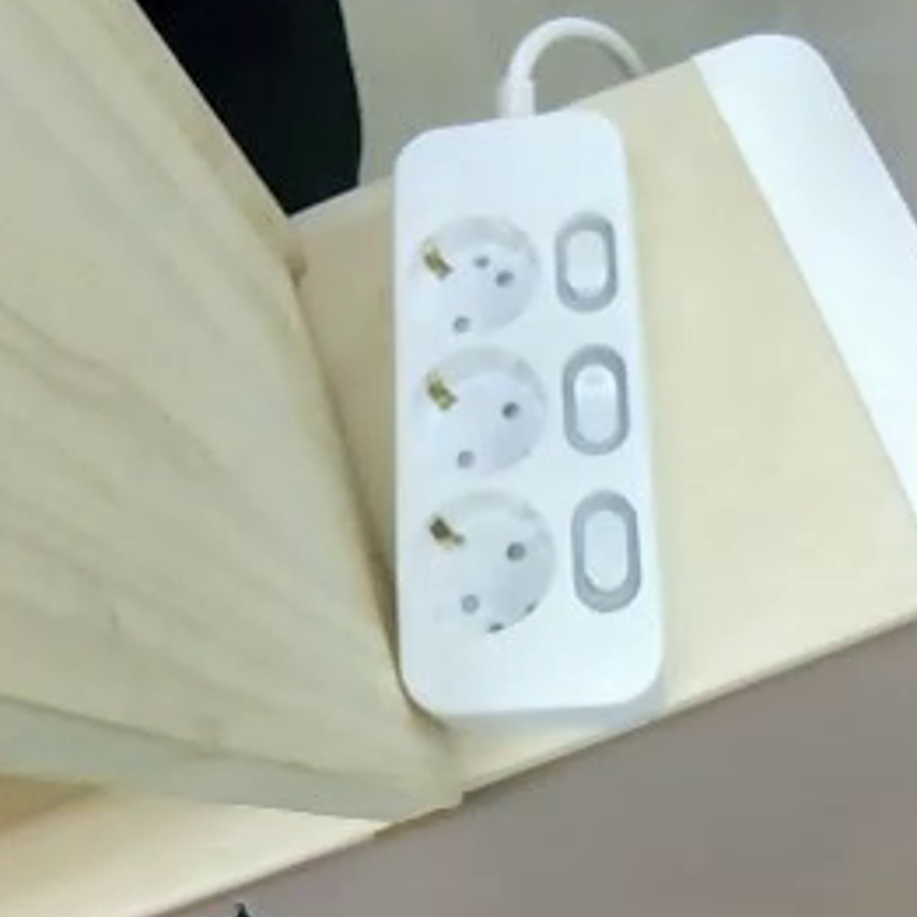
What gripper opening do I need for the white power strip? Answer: 7 centimeters
